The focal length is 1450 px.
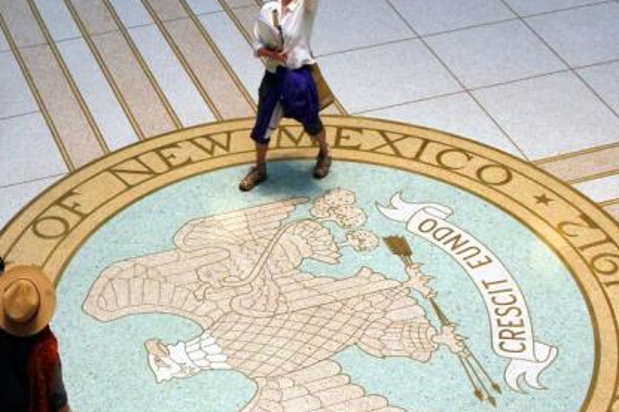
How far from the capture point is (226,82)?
855 cm

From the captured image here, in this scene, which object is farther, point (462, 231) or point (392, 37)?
point (392, 37)

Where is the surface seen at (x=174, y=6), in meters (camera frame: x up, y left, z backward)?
(1.28, 0.87, -9.27)

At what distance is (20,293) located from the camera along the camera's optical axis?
16.8 ft

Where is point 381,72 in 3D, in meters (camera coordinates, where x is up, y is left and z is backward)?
(0.80, -0.43, -8.68)

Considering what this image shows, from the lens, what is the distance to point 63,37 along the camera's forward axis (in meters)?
8.96

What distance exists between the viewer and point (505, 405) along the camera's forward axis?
6.54 m

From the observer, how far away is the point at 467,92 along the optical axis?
8535 mm

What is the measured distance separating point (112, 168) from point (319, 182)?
1.13 meters

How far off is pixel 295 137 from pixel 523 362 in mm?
2025

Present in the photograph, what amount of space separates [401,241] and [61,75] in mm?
2491

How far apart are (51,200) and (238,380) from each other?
65.5 inches

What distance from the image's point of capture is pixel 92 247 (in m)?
7.30

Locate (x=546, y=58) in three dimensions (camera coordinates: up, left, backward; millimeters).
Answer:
(888, -1423, -8864)

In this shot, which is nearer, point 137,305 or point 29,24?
point 137,305

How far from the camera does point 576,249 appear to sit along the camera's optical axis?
7422mm

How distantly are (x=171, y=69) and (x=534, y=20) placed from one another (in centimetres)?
232

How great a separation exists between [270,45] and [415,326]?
160cm

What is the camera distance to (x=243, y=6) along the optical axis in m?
9.26

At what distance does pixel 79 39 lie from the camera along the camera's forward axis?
29.4ft

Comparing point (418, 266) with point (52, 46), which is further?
point (52, 46)
